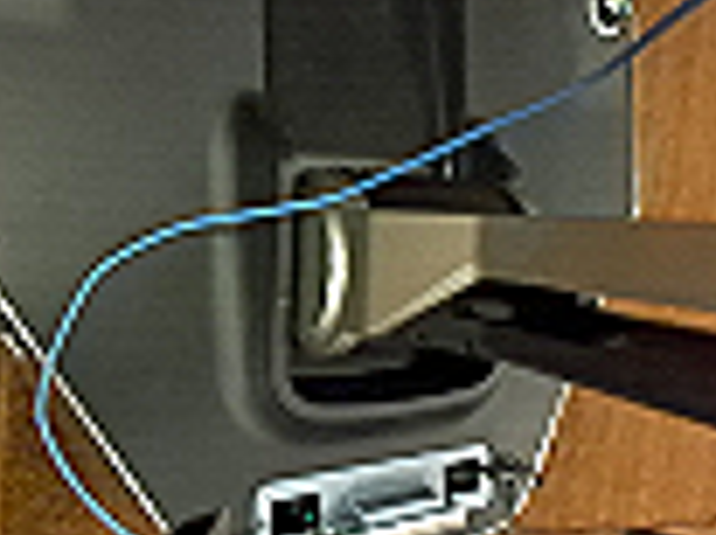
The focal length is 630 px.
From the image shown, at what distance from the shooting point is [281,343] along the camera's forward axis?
430 mm

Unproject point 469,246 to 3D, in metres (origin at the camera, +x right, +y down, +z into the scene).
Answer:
(0.055, -0.010, 0.322)

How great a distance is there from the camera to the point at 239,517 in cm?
44.1

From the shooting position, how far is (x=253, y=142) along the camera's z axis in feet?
1.425

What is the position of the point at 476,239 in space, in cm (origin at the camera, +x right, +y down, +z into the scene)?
(5.8, -1.4, 31.9)

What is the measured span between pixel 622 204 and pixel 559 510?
0.636 meters

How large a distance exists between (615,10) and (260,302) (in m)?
0.464

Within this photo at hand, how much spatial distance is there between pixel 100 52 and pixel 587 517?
106.8cm

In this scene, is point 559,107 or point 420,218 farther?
point 559,107

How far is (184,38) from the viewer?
1.378 feet

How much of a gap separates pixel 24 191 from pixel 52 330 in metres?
0.087

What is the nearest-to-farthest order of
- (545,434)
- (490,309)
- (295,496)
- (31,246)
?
(490,309) → (31,246) → (295,496) → (545,434)

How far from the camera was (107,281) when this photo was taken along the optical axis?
39.4 cm

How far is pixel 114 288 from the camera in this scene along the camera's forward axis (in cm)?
39.6

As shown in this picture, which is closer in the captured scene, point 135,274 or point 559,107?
point 135,274

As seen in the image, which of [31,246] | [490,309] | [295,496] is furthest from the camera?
[295,496]

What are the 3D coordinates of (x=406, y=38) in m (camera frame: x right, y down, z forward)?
(0.041, -0.196, 0.545)

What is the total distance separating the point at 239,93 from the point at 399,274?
0.183m

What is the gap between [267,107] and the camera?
0.442m

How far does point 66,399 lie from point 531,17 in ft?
1.653

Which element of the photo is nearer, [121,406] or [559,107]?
[121,406]

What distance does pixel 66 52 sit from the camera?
38.5cm

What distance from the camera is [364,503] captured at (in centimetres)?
47.9
